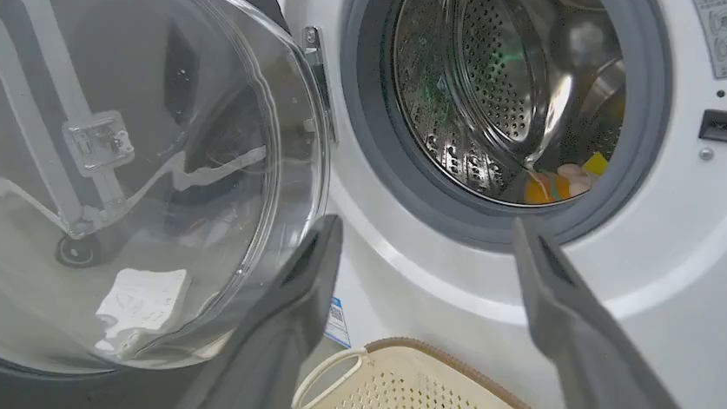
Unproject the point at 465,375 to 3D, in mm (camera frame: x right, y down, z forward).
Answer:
(127, 216, 524)

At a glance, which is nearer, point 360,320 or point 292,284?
point 292,284

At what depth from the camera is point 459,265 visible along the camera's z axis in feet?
1.635

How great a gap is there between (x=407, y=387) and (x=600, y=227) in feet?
1.219

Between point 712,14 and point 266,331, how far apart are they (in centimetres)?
33.0

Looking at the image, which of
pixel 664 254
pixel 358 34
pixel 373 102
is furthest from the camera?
pixel 373 102

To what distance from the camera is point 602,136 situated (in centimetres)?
66.8

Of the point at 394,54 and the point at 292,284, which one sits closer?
the point at 292,284

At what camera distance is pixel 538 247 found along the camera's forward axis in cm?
9.2

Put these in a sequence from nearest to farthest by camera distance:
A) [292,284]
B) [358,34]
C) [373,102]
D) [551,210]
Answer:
[292,284] → [551,210] → [358,34] → [373,102]

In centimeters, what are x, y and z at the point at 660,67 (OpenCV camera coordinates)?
(21.1, -9.9, 27.9)

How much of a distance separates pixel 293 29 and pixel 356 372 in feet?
1.453

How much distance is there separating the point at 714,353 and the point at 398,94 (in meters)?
0.442

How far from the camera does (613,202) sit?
1.122ft

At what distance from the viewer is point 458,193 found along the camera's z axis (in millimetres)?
544

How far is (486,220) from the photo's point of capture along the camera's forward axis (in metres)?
0.479

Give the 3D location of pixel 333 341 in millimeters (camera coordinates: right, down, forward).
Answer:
(-54, 246, 773)

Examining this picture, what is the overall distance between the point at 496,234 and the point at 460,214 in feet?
0.197

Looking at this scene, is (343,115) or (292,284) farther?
(343,115)

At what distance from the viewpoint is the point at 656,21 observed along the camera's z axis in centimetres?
27.1

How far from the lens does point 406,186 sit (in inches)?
20.28

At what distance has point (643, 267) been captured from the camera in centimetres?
34.3

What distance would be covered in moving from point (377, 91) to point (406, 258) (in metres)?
0.215
